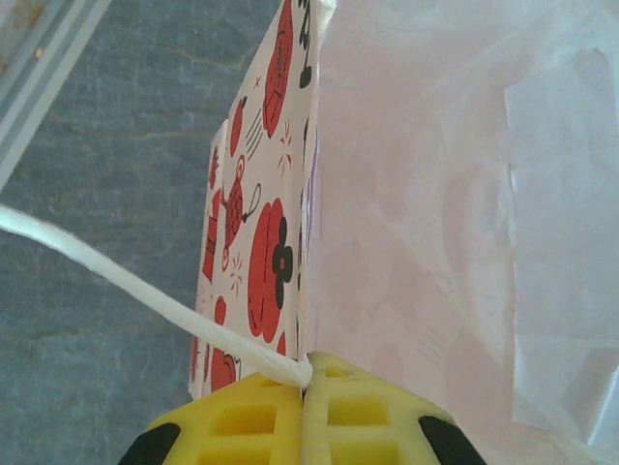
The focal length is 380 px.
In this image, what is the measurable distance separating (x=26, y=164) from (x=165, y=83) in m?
0.152

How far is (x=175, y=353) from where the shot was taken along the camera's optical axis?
347mm

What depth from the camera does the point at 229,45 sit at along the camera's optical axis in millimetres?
411

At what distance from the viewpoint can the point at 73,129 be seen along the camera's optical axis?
36.4 cm

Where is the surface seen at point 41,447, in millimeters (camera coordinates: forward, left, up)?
(314, 220, -178)

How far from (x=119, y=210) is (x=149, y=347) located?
13.0 cm

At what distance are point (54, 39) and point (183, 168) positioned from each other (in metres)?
0.186

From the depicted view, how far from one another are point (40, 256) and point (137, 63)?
0.695ft

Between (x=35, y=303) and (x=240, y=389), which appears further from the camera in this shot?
(x=35, y=303)

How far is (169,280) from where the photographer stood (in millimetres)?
357

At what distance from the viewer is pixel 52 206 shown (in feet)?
1.143

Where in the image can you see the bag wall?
(262,263)

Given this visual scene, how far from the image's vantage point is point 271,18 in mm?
427

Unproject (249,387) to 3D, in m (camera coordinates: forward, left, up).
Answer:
(0.074, 0.011, -0.030)

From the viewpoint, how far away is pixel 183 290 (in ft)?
1.173

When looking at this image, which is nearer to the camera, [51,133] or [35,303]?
[35,303]

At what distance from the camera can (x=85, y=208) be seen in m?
0.353

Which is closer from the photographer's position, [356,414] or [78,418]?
[356,414]
